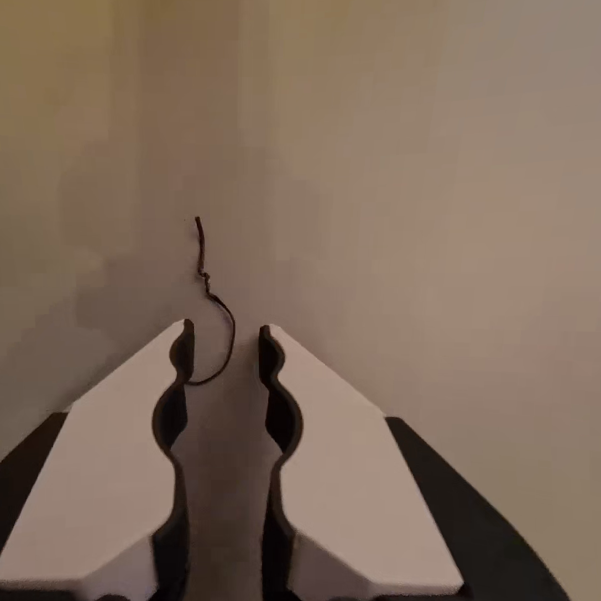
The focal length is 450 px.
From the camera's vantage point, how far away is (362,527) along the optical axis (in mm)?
69

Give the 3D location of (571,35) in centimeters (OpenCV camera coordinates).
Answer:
(9.9, -9.6, 20.7)

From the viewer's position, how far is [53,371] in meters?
0.143

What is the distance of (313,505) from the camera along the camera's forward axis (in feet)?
0.234

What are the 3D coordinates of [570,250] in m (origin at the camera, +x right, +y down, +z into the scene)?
(0.094, -0.015, 0.182)

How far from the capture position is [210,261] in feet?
0.533

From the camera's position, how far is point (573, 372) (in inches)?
6.68

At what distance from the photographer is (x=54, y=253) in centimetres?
15.5

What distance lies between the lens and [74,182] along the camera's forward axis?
0.163 m

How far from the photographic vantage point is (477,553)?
0.067 metres

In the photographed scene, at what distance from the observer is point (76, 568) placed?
0.054m

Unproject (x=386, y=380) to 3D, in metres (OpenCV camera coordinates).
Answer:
(0.029, 0.029, 0.160)
